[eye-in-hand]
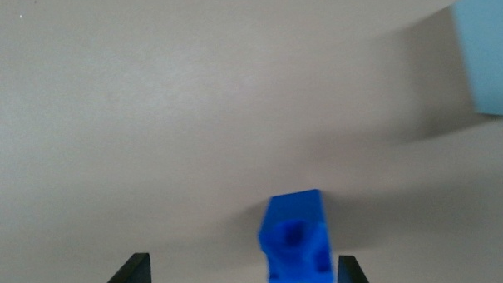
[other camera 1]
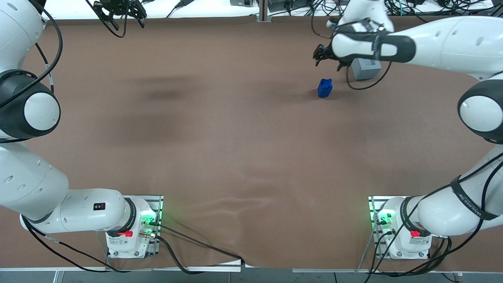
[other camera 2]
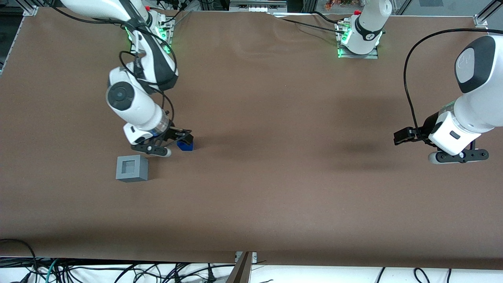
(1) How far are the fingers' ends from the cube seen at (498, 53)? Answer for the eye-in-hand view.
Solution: That's about 207 mm.
